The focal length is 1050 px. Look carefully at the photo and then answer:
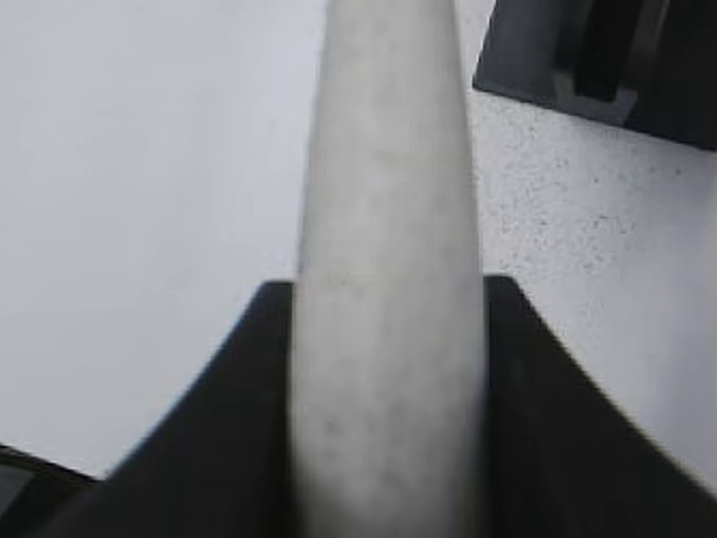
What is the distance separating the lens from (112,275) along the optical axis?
0.368 meters

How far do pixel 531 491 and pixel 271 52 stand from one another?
0.287 meters

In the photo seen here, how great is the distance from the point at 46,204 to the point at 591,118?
0.620 ft

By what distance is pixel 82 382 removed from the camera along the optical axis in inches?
14.69

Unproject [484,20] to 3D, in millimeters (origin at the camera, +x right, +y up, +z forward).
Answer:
(41, 81, 334)

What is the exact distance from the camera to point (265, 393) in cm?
9.3

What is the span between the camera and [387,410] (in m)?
0.088

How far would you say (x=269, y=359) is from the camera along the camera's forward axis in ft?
0.325

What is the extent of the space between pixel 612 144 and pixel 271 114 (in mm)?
113

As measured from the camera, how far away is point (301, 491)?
9.0 centimetres

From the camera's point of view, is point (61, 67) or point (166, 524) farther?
point (61, 67)

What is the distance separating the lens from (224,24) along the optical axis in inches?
13.91

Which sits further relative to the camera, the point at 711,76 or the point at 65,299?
the point at 65,299

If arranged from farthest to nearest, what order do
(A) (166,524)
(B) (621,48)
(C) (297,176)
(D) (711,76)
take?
1. (C) (297,176)
2. (D) (711,76)
3. (B) (621,48)
4. (A) (166,524)

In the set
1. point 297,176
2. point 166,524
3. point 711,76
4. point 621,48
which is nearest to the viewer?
point 166,524

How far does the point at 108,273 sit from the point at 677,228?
7.49 inches

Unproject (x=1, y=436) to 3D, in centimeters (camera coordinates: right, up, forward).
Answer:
(-12.3, -5.7, 38.1)

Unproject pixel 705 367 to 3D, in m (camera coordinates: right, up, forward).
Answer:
(0.107, -0.030, 0.326)

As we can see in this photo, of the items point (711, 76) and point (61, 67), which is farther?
point (61, 67)

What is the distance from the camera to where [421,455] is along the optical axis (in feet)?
0.289

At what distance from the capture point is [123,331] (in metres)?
0.369

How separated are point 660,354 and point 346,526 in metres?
0.260

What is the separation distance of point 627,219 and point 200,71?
0.494 ft
